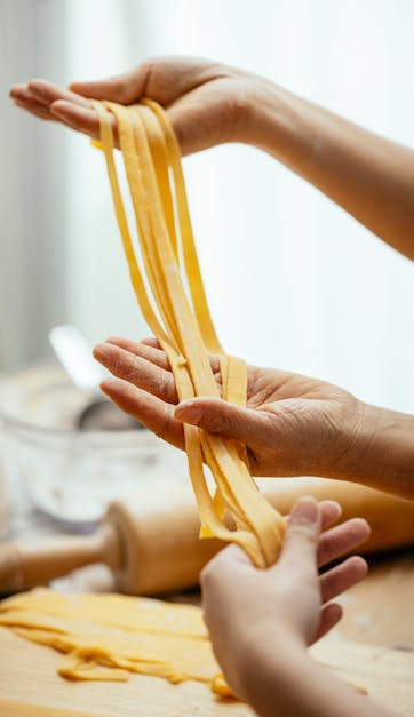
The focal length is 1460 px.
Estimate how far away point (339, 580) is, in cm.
73.3
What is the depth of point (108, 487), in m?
1.230
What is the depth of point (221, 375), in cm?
90.1
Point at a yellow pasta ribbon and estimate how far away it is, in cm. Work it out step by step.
Position in the image: (185, 319)
Edge pixels: (124, 106), (254, 563)
Size in pixels = sqrt((254 - 124)**2 + (563 - 106)**2) = 475 px
Physical size ~ 31.0 cm
Distance = focal length * physical size / size in pixels = 1460 * 31.0 / 475 = 95.3 cm
